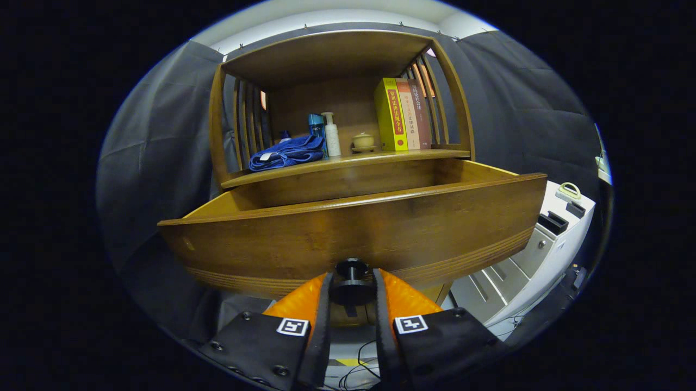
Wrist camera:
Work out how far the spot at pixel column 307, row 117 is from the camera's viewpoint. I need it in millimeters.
667
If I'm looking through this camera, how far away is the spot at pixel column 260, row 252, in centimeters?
16.4
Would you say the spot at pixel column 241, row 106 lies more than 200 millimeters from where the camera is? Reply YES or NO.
YES
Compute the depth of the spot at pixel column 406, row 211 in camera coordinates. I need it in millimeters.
154
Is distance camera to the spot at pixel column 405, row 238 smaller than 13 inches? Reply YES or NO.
YES
